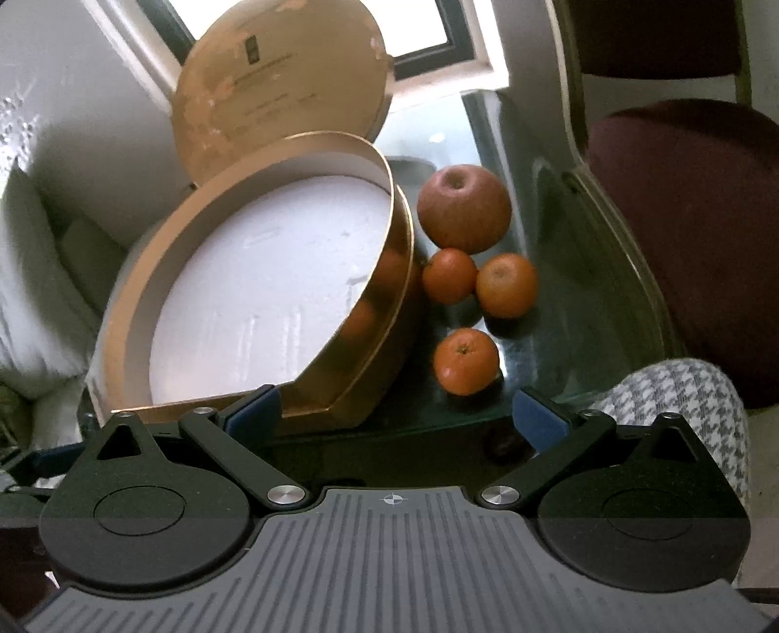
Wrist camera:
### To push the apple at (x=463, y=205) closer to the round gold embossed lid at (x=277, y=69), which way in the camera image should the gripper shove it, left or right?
Left.

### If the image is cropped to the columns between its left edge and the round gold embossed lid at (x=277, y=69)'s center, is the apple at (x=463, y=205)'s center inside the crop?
No.

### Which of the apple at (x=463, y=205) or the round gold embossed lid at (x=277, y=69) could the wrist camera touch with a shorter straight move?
The apple.

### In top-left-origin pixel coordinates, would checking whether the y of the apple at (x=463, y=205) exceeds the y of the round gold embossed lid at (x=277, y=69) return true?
Yes.

